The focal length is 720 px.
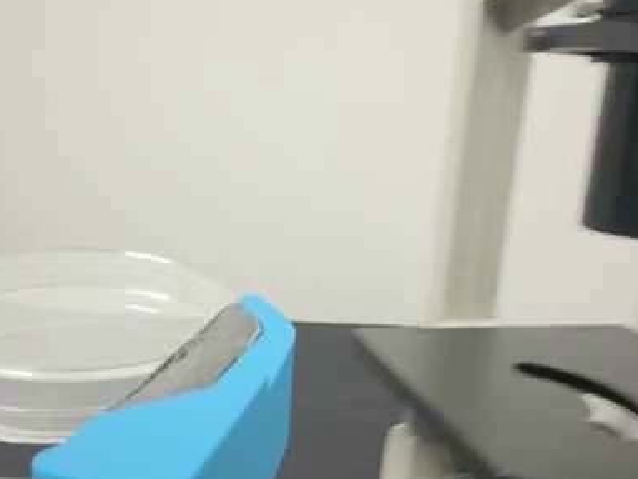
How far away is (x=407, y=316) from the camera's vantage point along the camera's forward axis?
103.6cm

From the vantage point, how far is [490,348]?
0.396m

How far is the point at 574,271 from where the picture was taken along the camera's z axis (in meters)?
1.025

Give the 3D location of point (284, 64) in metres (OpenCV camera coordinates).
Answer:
(-0.045, -0.230, 0.951)

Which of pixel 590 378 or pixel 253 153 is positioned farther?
pixel 253 153

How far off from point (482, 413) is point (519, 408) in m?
0.018

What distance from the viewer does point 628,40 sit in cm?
28.3

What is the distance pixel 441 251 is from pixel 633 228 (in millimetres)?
151

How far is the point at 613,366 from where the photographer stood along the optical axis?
0.385 m

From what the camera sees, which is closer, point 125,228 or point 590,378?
point 590,378

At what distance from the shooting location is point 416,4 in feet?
3.100

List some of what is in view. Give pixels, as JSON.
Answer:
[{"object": "petri dish", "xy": [60, 350]}]

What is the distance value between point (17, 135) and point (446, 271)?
2.340 ft

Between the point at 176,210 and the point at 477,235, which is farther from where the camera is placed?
the point at 176,210

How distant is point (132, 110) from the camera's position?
95.3cm

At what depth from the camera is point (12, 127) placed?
0.950 m

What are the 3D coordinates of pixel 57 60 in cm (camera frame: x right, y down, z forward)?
(-34.1, -23.3, 93.4)

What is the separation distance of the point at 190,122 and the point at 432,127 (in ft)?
1.065
